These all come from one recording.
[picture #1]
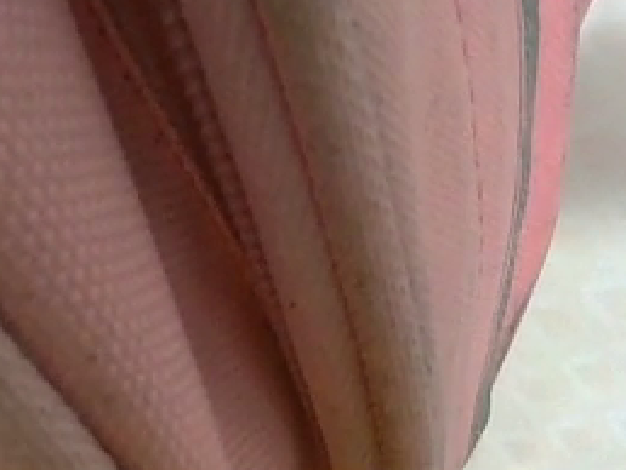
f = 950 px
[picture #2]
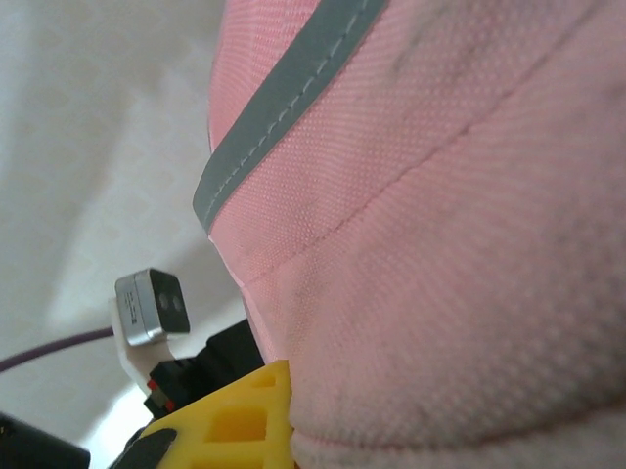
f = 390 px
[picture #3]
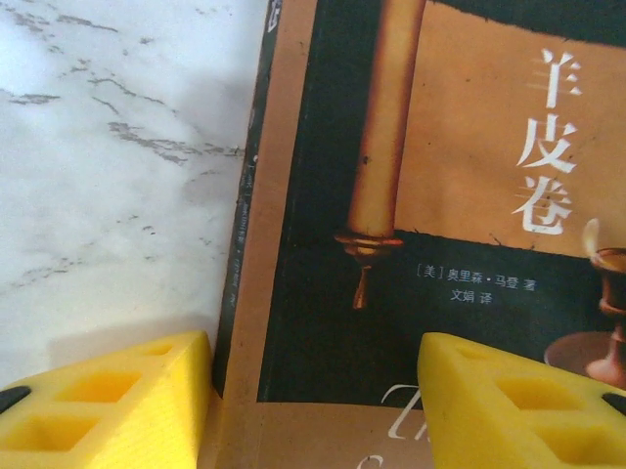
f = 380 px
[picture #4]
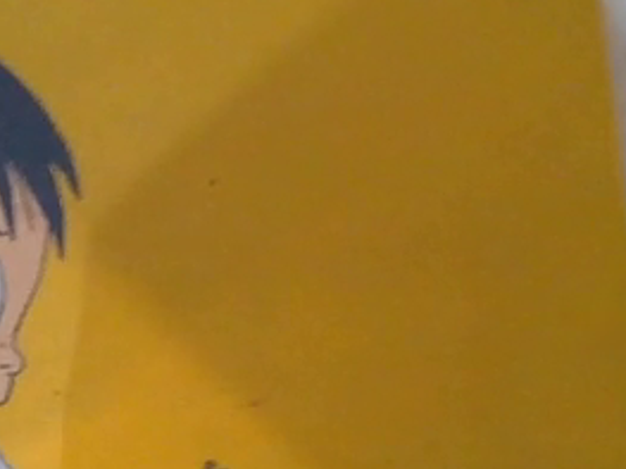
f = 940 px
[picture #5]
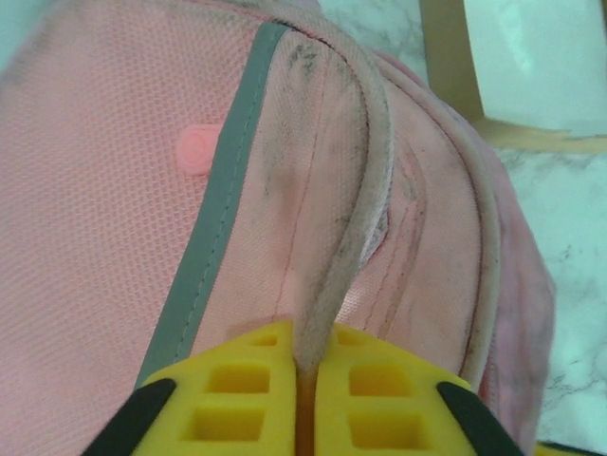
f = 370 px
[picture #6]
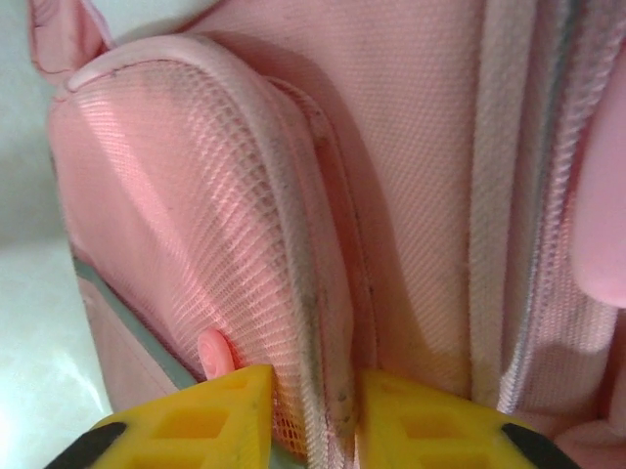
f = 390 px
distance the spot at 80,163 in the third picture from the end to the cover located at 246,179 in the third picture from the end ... 0.021 m
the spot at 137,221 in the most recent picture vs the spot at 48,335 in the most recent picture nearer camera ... the spot at 137,221 in the most recent picture
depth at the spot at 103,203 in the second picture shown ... 0.482 m
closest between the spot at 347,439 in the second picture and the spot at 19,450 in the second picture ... the spot at 347,439 in the second picture
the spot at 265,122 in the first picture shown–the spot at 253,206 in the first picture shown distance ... 0.006 m
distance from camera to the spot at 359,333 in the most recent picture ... 0.089 m
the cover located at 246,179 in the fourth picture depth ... 0.102 m
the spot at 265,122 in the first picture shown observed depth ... 0.062 m
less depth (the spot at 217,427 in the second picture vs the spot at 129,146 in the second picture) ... the spot at 217,427 in the second picture
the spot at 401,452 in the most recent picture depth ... 0.057 m
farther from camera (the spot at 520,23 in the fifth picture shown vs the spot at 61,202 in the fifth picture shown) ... the spot at 520,23 in the fifth picture shown
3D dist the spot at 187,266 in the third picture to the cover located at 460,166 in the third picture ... 0.072 m
